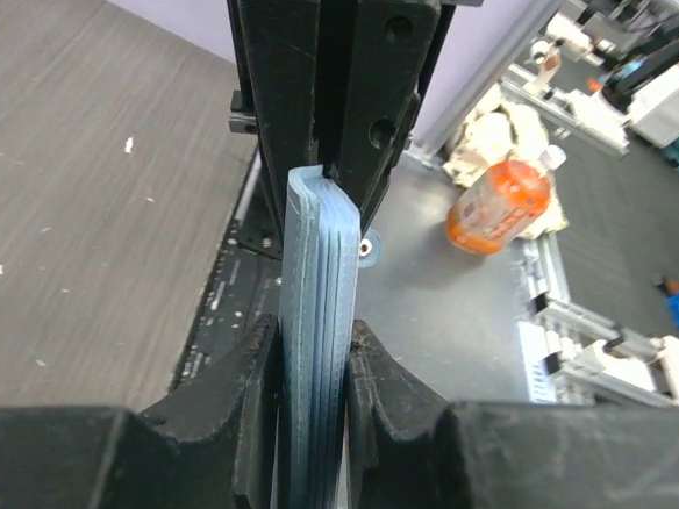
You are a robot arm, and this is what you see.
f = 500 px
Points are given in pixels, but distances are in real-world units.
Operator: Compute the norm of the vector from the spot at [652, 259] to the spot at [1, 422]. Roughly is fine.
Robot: 359 centimetres
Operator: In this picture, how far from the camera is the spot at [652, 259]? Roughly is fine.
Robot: 308 centimetres
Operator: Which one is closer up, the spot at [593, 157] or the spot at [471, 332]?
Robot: the spot at [471, 332]
